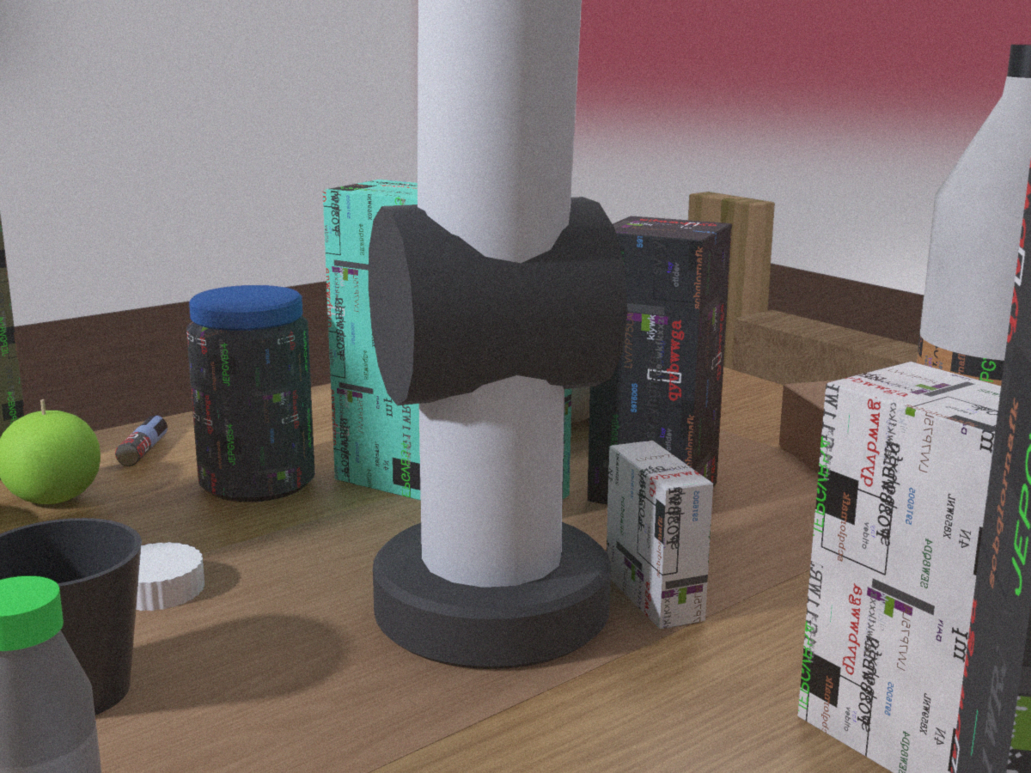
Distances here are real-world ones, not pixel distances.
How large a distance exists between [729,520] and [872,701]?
0.893ft

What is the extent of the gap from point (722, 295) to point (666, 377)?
75mm

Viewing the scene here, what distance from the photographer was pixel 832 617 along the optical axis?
55.8 cm

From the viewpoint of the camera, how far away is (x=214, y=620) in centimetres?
67.7

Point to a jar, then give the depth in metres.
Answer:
(251, 392), 0.811 metres

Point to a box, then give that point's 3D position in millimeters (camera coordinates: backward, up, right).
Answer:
(659, 532), at (-657, -79, 78)

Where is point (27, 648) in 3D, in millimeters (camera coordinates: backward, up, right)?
(-412, -89, -166)

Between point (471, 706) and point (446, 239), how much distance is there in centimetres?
22.8

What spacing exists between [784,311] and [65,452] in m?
4.737

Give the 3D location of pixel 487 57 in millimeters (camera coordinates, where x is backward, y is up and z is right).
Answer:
(-550, 149, -13)

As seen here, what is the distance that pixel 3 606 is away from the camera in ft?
1.346

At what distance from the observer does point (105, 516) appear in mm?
815

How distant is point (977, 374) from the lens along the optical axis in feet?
2.084

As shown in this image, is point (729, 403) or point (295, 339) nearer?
point (295, 339)

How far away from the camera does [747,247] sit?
156.29 inches

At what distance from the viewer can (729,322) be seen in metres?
4.095

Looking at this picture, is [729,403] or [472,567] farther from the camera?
[729,403]

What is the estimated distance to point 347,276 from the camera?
82.5 centimetres

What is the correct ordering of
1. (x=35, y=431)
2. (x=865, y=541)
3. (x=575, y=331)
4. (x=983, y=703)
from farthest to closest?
(x=35, y=431) → (x=575, y=331) → (x=865, y=541) → (x=983, y=703)
